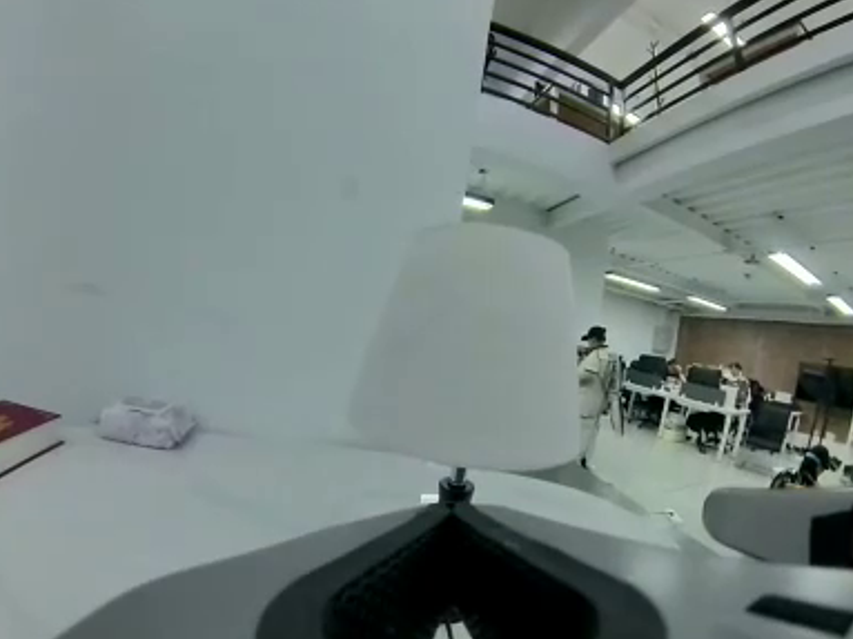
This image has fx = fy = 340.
The span of the shade from edge to edge is 0.169 m.
The shade is at a depth of 0.236 m.
